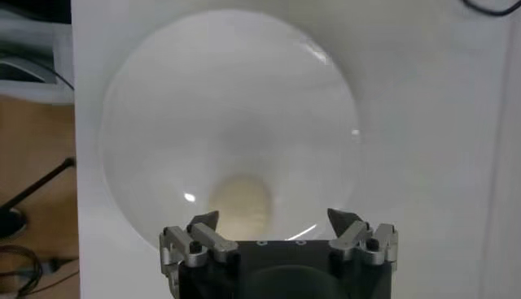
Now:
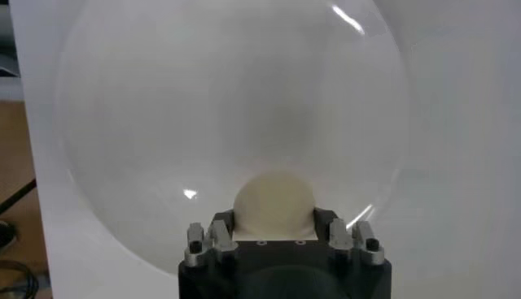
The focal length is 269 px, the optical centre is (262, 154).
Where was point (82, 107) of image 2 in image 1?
[117, 130]
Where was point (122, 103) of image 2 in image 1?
[146, 128]
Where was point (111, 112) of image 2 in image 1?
[137, 134]
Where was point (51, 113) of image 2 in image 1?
[93, 131]
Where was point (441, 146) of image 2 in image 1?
[390, 176]
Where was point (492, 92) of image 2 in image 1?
[433, 136]
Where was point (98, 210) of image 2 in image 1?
[122, 206]
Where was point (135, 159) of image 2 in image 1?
[151, 170]
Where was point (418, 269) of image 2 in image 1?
hidden
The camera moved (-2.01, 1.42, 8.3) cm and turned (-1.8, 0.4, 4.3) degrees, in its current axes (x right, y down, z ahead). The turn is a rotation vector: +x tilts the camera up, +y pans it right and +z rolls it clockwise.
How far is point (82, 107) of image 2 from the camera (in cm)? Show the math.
Match in image 1: (117, 130)
Lens distortion: small
Corrected for the turn = (117, 130) rotated by (1.8, -0.4, -4.3) degrees = (112, 132)
Parallax in x = 112 − 82 = 30 px
Pixels from centre = 112 − 262 = -150 px
Depth = (focal length × move right − pixels from centre × move ahead) / parallax = (269 × (-2.01) − (-150) × 8.3) / 30 = (-540.69 − (-1245)) / 30 = 704.31 / 30 = 23.5 cm
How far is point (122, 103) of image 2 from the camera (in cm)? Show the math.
Match in image 1: (146, 128)
Lens distortion: small
Corrected for the turn = (146, 128) rotated by (1.8, -0.4, -4.3) degrees = (141, 128)
Parallax in y = 128 − 103 = 25 px
Pixels from centre = 128 − 154 = -26 px
Depth = (focal length × move down − pixels from centre × move ahead) / parallax = (269 × 1.42 − (-26) × 8.3) / 25 = (381.98 − (-215.8)) / 25 = 597.78 / 25 = 23.9 cm
